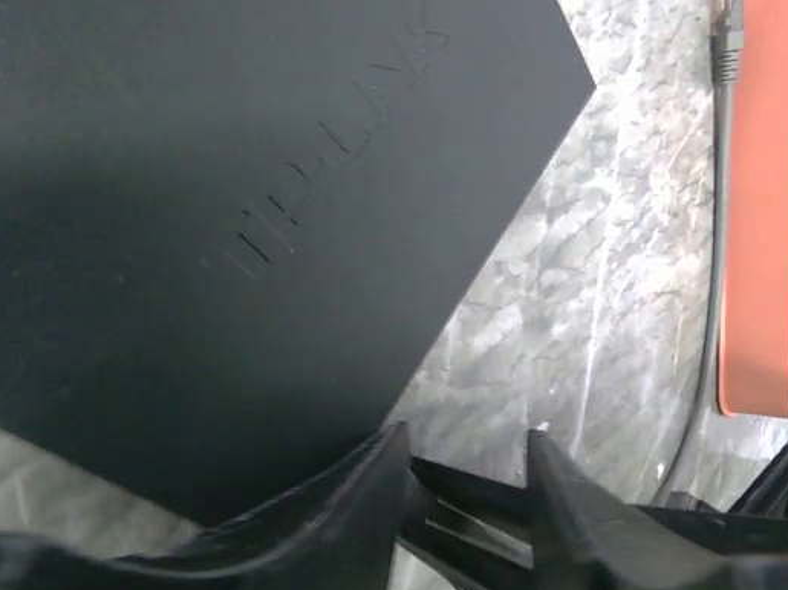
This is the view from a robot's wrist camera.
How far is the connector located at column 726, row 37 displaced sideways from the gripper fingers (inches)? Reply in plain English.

In the left-right direction, the connector located at column 726, row 37 is displaced from the claw by 4.5 inches right.

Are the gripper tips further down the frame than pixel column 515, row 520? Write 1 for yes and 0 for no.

0.

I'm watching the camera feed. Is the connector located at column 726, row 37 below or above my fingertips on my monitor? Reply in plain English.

The connector located at column 726, row 37 appears above the fingertips in the image.

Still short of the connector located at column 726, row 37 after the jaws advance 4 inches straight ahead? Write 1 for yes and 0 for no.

1

